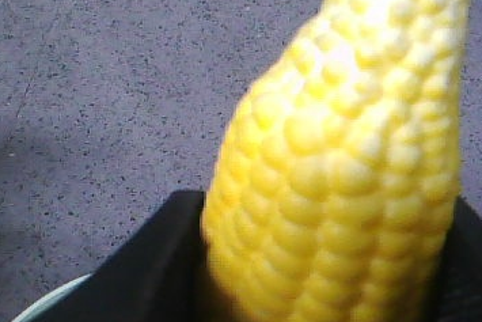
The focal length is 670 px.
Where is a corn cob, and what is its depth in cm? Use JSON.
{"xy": [327, 212], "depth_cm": 9.2}
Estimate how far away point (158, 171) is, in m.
0.452
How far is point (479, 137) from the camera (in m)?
0.465
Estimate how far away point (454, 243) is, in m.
0.098
